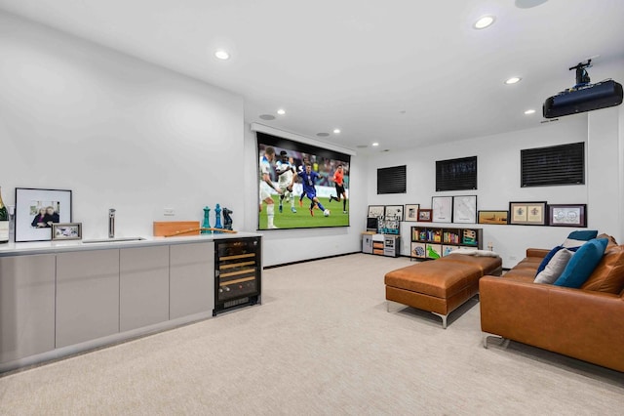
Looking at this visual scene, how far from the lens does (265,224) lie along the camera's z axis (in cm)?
564

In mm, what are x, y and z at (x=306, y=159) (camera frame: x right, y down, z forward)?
(-126, -1136, 6375)

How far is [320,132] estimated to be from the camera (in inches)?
237

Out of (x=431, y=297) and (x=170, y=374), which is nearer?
(x=170, y=374)

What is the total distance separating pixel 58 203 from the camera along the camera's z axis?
8.68ft

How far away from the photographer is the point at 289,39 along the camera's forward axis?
279cm

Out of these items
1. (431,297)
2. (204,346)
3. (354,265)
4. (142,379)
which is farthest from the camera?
(354,265)

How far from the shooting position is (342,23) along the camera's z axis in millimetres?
2564

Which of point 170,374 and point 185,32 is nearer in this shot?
point 170,374

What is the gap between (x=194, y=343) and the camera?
2562 millimetres

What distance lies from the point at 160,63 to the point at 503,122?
587 centimetres

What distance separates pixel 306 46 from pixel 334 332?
3030 mm

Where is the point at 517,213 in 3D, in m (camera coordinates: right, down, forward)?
(4.31, 0.11, 5.68)

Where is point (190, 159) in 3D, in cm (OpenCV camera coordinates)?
(-160, -64, 358)

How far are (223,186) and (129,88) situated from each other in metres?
1.56

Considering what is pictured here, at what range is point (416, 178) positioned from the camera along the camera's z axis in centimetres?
726

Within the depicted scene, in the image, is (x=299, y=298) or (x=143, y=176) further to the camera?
(x=299, y=298)

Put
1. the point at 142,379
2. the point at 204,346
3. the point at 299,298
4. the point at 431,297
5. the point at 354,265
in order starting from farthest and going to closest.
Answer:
the point at 354,265 > the point at 299,298 > the point at 431,297 > the point at 204,346 > the point at 142,379

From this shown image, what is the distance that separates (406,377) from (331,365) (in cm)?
57

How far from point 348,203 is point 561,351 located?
5.65 meters

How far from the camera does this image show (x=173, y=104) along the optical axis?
3422mm

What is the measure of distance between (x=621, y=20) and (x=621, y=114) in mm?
1497

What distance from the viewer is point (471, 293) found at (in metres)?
3.48
